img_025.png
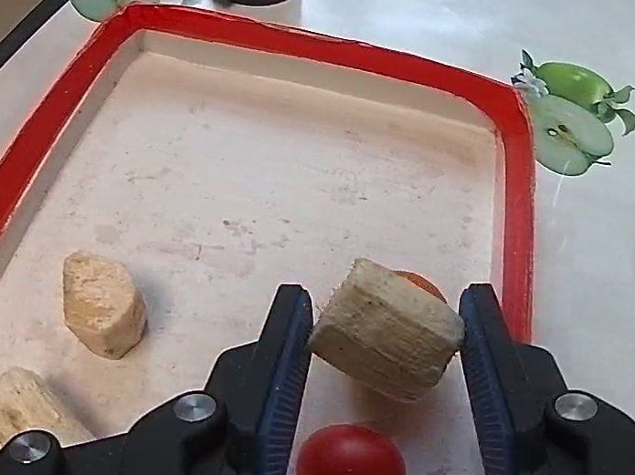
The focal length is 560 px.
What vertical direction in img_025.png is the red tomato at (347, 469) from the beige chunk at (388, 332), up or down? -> down
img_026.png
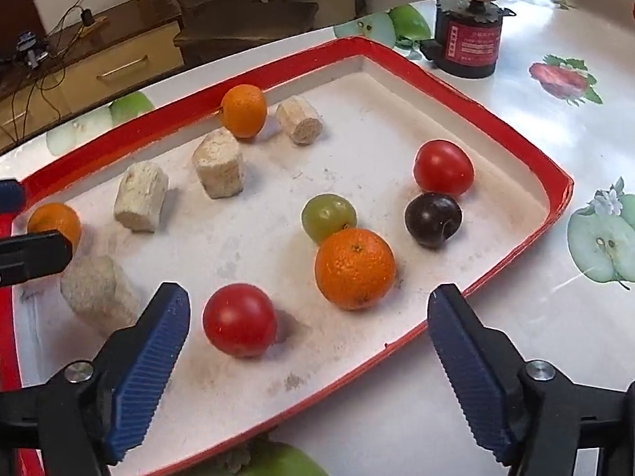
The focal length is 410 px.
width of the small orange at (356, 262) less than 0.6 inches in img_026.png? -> No
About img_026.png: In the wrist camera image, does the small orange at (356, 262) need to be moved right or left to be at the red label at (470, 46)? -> right
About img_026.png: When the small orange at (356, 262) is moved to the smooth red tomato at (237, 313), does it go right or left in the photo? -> left
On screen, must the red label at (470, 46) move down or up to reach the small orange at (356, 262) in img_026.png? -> down
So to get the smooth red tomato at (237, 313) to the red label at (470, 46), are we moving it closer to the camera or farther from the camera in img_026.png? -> farther
